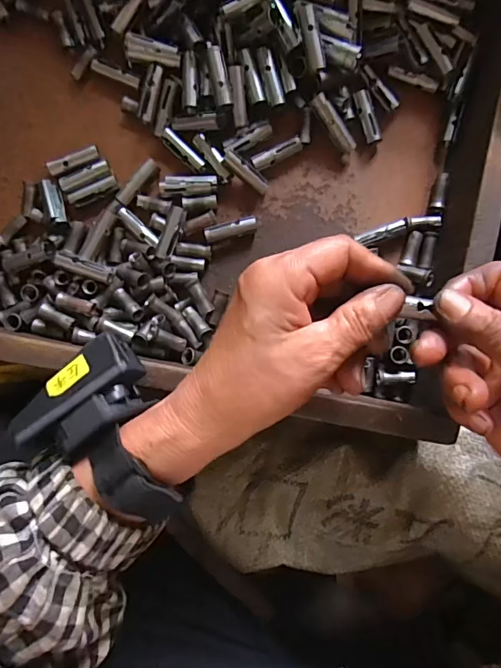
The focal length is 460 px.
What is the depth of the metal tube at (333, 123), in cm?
31.9
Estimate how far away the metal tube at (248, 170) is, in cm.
32.5
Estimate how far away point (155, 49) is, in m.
0.310
